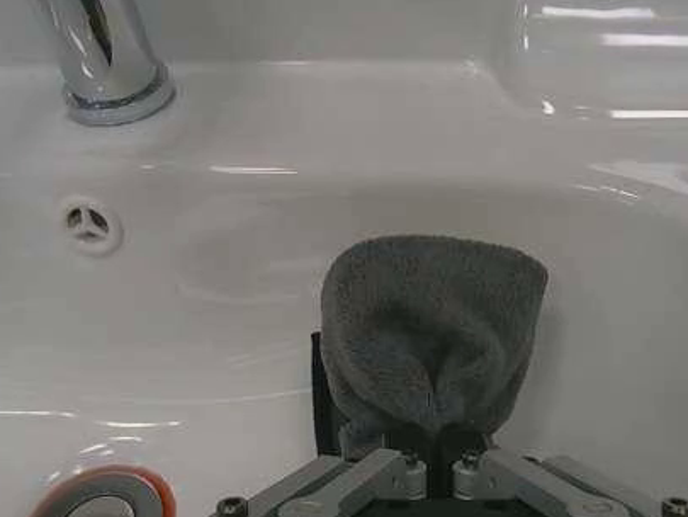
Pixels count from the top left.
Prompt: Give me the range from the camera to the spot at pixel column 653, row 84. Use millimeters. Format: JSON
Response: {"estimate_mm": 280}

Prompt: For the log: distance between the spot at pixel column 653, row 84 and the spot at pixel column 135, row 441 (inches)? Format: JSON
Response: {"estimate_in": 11.3}

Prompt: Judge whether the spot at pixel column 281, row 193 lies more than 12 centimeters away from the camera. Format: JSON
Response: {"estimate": true}

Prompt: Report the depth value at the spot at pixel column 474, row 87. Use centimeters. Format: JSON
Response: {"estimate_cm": 31.3}

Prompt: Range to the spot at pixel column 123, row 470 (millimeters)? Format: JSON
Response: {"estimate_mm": 318}

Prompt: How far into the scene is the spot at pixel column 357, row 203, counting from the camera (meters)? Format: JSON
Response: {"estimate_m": 0.278}

